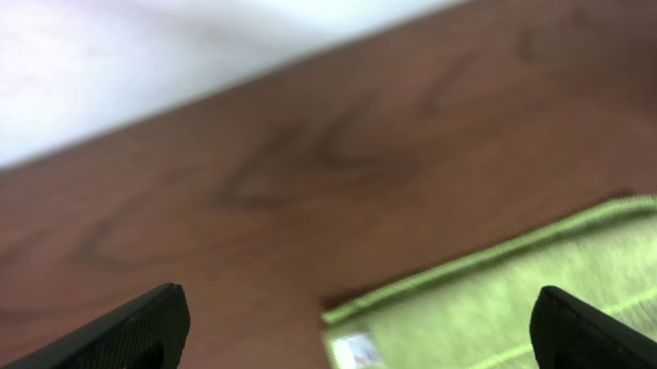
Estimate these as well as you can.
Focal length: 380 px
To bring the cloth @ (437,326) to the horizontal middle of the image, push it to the left.
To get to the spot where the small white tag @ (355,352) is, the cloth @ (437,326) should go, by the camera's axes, 58 mm left, 12 mm down and 12 mm back.
